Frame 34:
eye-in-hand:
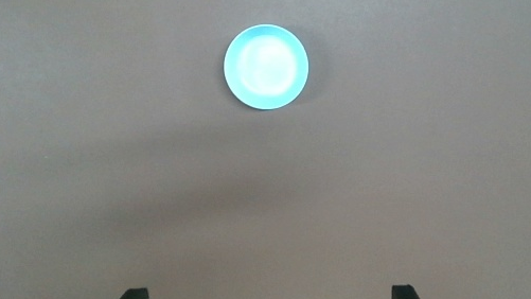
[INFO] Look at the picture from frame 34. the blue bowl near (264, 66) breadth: 12.4 cm
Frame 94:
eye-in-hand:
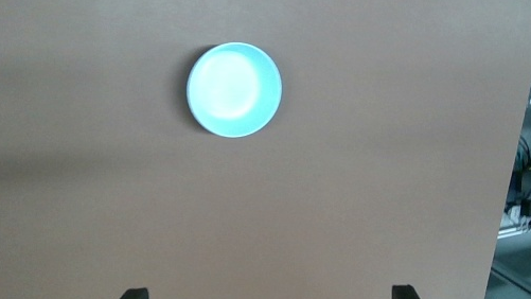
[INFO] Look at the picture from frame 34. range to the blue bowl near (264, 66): 61.8 cm
